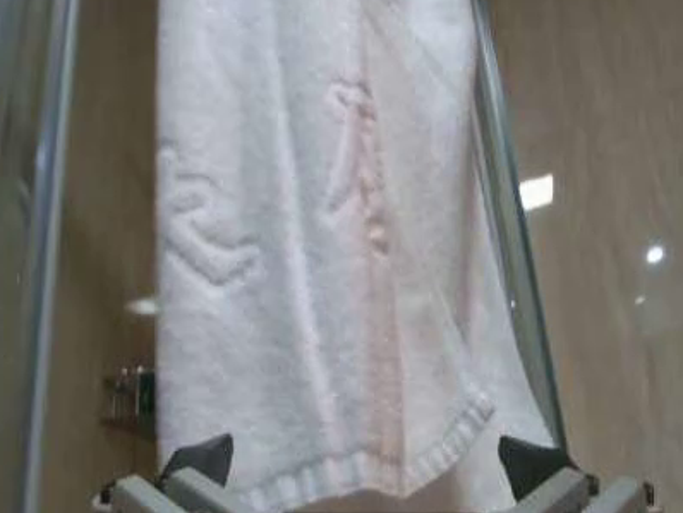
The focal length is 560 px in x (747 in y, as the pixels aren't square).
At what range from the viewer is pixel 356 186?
38.1cm

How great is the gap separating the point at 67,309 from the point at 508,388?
36.31 inches

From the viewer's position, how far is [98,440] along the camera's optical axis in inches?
44.57

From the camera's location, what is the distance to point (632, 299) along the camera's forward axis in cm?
104.8

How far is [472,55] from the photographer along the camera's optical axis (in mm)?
578

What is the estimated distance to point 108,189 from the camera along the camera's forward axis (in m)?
1.288

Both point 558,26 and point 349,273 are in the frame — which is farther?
point 558,26

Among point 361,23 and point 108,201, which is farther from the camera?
point 108,201

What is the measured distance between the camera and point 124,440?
1.203 m

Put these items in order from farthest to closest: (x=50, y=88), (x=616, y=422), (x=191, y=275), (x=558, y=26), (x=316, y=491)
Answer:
1. (x=558, y=26)
2. (x=616, y=422)
3. (x=50, y=88)
4. (x=191, y=275)
5. (x=316, y=491)

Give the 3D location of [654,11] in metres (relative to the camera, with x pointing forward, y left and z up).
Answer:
(1.179, -0.665, 0.390)

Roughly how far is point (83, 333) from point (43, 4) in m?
0.692

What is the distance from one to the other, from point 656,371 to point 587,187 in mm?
300

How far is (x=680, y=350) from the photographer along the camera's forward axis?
0.994 metres

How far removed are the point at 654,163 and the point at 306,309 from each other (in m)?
1.000

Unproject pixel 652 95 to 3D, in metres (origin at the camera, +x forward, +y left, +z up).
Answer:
(1.133, -0.636, 0.247)

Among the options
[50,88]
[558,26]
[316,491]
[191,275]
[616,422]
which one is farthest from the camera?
[558,26]

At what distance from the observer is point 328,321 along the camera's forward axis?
338 mm

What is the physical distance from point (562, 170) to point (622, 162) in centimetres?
11.3

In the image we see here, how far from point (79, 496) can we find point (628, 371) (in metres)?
1.046

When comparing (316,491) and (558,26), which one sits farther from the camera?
(558,26)

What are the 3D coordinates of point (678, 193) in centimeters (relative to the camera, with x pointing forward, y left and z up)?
(106.5, -64.9, 9.2)

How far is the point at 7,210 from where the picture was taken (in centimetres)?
48.8
